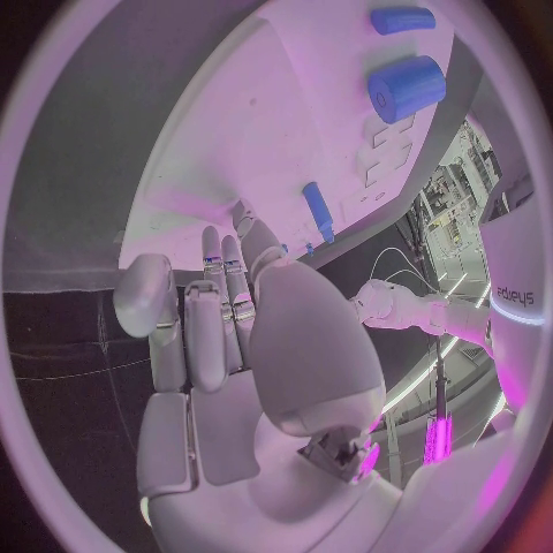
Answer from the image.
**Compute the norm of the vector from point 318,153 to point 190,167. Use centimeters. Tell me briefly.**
Straight-line distance, point 318,153 to point 190,167: 11.0 cm.

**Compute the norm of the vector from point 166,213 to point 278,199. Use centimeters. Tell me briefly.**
Straight-line distance, point 166,213 to point 278,199: 11.3 cm.

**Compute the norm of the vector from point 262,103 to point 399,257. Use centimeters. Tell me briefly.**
Straight-line distance, point 262,103 to point 399,257: 83.8 cm.

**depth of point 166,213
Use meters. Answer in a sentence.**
From the viewpoint of this photo, point 166,213 is 0.115 m away.

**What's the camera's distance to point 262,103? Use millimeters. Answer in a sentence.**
Seen from the camera, point 262,103 lies at a depth of 69 mm.

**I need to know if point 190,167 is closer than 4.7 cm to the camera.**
Nope.

